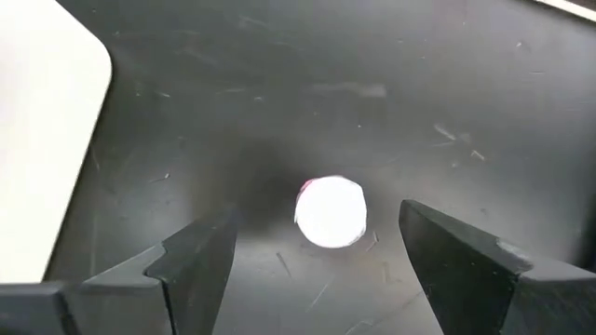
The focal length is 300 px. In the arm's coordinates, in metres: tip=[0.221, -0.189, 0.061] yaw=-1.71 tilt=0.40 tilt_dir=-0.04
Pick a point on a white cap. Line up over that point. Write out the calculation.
White cap: pixel (330, 213)
Spot straight below the gripper: (325, 217)
Error right in the picture ≈ 0.002 m
Error up in the picture ≈ 0.001 m
Picture right, in the arm's axes = (cos(yaw), sin(yaw)) = (cos(-1.71), sin(-1.71)) = (-0.139, -0.990)
Picture up, in the arm's axes = (-sin(yaw), cos(yaw)) = (0.990, -0.139)
Move = error right * picture right + error up * picture up = 0.002 * (-0.139, -0.990) + 0.001 * (0.990, -0.139) = (0.001, -0.002) m
Goal = tip + move = (0.221, -0.189) + (0.001, -0.002) = (0.222, -0.191) m
Distance to move = sqrt(0.001^2 + (-0.002)^2) = 0.002 m
Lined up already (within 0.02 m)? 0.002 < 0.02, so yes
